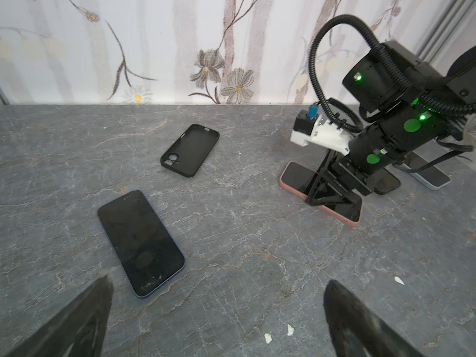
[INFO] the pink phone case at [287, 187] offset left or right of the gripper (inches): right: 5.5
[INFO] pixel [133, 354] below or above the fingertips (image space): below
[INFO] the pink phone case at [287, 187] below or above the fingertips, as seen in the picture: above
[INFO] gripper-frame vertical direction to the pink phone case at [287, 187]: down
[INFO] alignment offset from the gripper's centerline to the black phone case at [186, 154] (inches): left: 2.3 and down: 3.4
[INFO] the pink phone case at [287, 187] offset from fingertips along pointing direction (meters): 0.285
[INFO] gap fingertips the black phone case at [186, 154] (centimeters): 35.5
